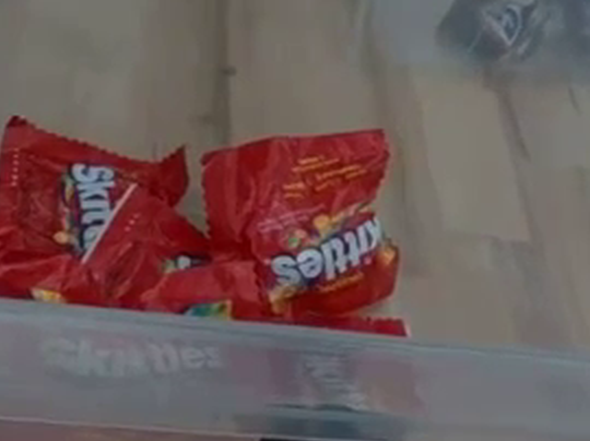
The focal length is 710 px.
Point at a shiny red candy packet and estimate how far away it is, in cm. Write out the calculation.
Location: (289, 184)
Edge pixels: (292, 138), (310, 312)
Size in the image = sqrt((310 - 292)^2 + (312 - 138)^2) = 175 px
Real size ≈ 5.9 cm
Distance from the camera = focal length * real size / size in the image = 710 * 5.9 / 175 = 23.9 cm
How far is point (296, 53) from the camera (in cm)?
34.2
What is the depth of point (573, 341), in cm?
28.3
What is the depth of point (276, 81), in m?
0.330
